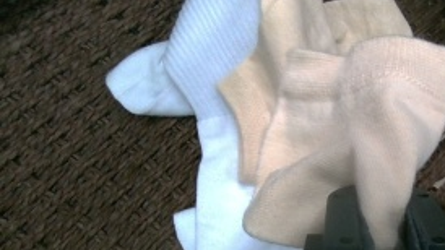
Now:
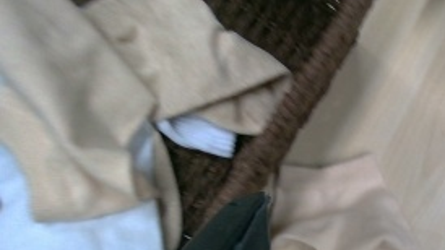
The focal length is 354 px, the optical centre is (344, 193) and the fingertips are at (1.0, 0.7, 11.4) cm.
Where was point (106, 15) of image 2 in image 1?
[331, 17]
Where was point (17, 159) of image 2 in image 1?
[238, 124]
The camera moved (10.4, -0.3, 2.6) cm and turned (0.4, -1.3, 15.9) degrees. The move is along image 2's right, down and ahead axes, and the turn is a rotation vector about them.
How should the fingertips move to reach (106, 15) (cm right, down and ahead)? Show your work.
Same point in image 1: (331, 17)
Lens distortion: small
Without the rotation = (331, 17) rotated by (-0.4, 1.3, -15.9) degrees = (292, 30)
Parallax in x = 292 − 106 = 186 px
Pixels from centre = 292 − 344 = -52 px
Depth = (focal length × move right − pixels from centre × move ahead) ÷ parallax = (354 × 10.4 − (-52) × 2.6) ÷ 186 = (3681.6 − (-135.2)) ÷ 186 = 3816.8 ÷ 186 = 20.5 cm
Right of the camera ≈ -14.0 cm
Down from the camera ≈ -10.5 cm
From the fingertips = (right, down, depth) − fingertips = (-14.0, -10.5, 20.5) − (1.0, 0.7, 11.4) = (-15.0, -11.2, 9.1) cm
Between the fingers? no
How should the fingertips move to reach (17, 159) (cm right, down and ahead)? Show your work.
Same point in image 1: (238, 124)
Lens distortion: small
Without the rotation = (238, 124) rotated by (-0.4, 1.3, -15.9) degrees = (232, 157)
Parallax in x = 232 − 17 = 215 px
Pixels from centre = 232 − 344 = -112 px
Depth = (focal length × move right − pixels from centre × move ahead) ÷ parallax = (354 × 10.4 − (-112) × 2.6) ÷ 215 = (3681.6 − (-291.2)) ÷ 215 = 3972.8 ÷ 215 = 18.5 cm
Right of the camera ≈ -17.3 cm
Down from the camera ≈ -1.8 cm
From the fingertips = (right, down, depth) − fingertips = (-17.3, -1.8, 18.5) − (1.0, 0.7, 11.4) = (-18.3, -2.5, 7.1) cm
Between the fingers? no
